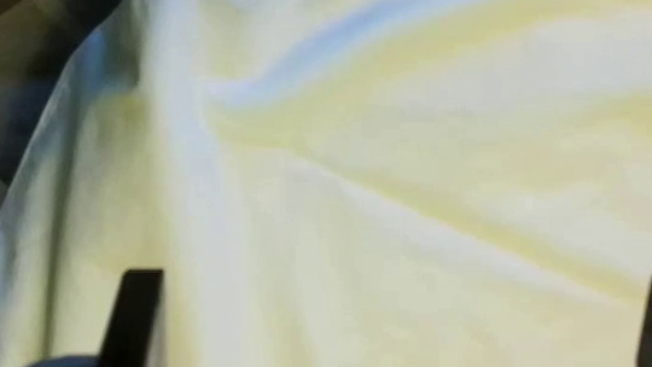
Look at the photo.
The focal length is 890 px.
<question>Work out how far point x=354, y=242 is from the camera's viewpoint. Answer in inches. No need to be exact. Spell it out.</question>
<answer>fourteen inches</answer>
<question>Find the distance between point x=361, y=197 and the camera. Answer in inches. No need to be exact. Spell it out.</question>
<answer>fourteen inches</answer>
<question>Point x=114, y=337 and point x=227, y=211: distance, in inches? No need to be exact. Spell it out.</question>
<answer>eight inches</answer>
